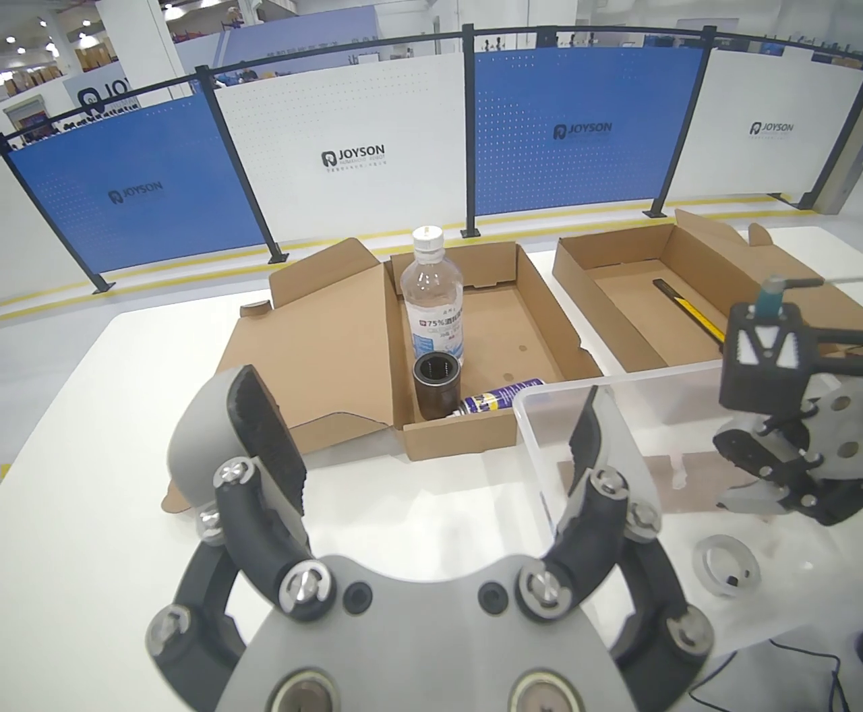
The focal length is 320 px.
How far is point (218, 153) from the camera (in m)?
1.928
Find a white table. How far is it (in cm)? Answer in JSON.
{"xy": [102, 419], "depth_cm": 42.7}
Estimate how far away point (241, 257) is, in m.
2.436
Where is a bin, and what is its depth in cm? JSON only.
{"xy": [532, 404], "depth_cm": 28.6}
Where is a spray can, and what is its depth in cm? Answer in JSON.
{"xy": [495, 398], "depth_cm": 34.2}
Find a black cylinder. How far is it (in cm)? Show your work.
Position in the image: (437, 383)
Endpoints: (414, 388), (460, 381)
Size in pixels = √((460 − 414)² + (388 − 381)²) = 47 px
Real size ≈ 4.8 cm
Distance = focal length × real size / size in pixels = 320 × 4.8 / 47 = 32.7 cm
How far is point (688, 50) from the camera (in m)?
1.676
